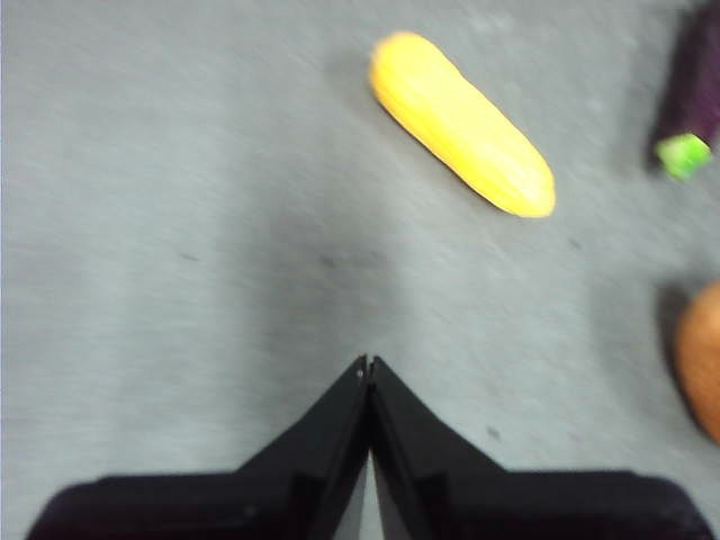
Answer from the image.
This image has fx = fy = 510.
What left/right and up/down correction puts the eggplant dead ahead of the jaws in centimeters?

right: 20 centimeters and up: 5 centimeters

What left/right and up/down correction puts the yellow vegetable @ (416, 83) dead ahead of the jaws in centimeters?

right: 3 centimeters and up: 7 centimeters

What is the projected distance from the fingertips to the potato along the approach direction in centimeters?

around 12 centimeters

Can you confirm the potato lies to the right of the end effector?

yes

